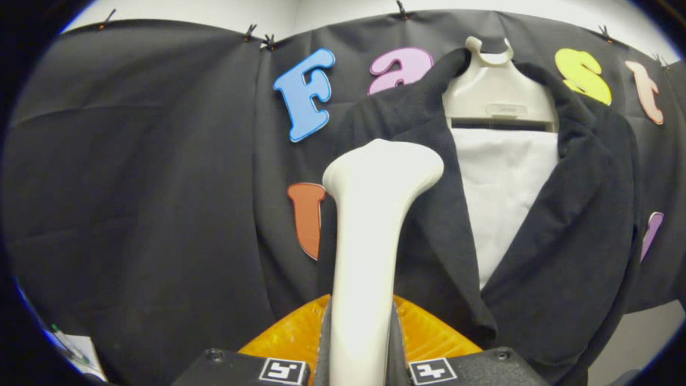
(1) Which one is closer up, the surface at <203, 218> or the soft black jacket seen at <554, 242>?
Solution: The soft black jacket seen at <554, 242>
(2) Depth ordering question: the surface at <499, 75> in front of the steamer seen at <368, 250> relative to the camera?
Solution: No
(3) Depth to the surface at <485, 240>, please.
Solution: 204mm
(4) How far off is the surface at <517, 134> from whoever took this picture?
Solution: 188mm
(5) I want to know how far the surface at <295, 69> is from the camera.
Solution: 791mm
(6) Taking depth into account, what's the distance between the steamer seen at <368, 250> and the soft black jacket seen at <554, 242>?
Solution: 185mm
